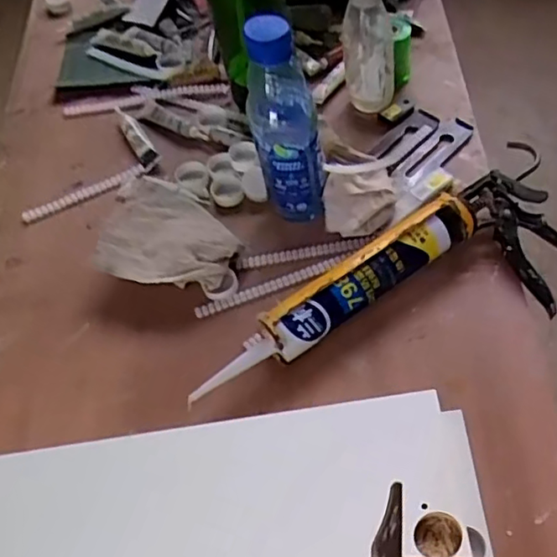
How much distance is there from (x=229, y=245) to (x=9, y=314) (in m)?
0.222

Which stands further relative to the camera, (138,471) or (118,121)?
(118,121)

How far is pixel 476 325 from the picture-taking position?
22.29 inches

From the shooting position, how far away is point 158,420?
55.0 centimetres

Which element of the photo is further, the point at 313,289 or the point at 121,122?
the point at 121,122

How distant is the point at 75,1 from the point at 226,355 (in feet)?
2.079

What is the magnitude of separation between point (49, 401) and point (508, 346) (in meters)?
0.439

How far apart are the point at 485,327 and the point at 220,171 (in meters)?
0.354

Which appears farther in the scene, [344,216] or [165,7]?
[165,7]

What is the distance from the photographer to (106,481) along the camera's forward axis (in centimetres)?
45.7

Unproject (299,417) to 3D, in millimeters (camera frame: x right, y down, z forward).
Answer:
(17, 112, 456)

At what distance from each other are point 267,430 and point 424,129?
46.3cm

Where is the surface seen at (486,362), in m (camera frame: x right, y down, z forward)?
(0.206, 0.083, 0.540)

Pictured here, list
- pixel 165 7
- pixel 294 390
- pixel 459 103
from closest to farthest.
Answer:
1. pixel 294 390
2. pixel 459 103
3. pixel 165 7

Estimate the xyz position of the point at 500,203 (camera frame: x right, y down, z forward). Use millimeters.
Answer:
(246, -81, 626)

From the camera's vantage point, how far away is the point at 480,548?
0.398 m

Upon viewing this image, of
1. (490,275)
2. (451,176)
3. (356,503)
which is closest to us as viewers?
(356,503)

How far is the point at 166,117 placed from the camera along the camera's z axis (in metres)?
0.795

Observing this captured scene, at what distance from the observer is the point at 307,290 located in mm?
552

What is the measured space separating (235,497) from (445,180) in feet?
1.420

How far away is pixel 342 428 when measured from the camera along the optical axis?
17.78 inches

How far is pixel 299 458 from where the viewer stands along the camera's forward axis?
45.4 cm

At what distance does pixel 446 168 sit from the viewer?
0.701 metres
